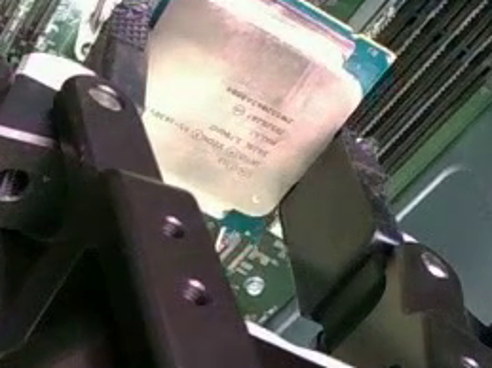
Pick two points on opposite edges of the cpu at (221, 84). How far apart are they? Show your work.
Real span ≈ 4.1 cm
Edge pixels: (147, 40), (325, 146)
Span in pixels = √((325 − 147)² + (146 − 40)²) = 207 px
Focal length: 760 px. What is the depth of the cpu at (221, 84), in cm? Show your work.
Distance from the camera = focal length × real span / span in pixels = 760 × 4.1 / 207 = 15.1 cm
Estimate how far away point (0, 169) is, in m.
0.107
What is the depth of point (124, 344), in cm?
7.5
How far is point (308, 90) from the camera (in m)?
0.143
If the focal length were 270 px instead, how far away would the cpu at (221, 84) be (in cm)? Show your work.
Distance from the camera = focal length × real span / span in pixels = 270 × 4.1 / 207 = 5.3 cm
